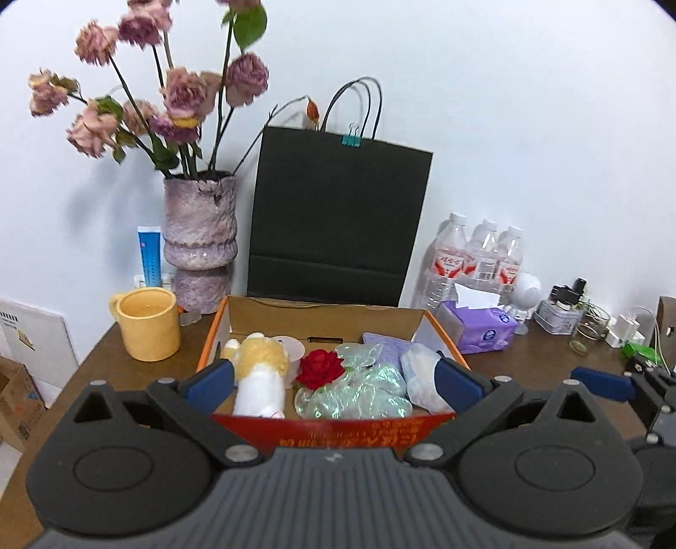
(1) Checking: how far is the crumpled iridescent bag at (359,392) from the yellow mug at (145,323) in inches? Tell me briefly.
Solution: Close to 12 inches.
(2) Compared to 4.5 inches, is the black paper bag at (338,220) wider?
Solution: yes
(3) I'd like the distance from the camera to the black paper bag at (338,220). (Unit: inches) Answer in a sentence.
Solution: The black paper bag at (338,220) sits about 18 inches away.
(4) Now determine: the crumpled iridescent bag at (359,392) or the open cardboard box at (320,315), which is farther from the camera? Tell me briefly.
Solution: Looks like the open cardboard box.
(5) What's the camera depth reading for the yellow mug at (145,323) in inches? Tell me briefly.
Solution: 14 inches from the camera.
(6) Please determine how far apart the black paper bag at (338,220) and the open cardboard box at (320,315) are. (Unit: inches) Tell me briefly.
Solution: roughly 6 inches
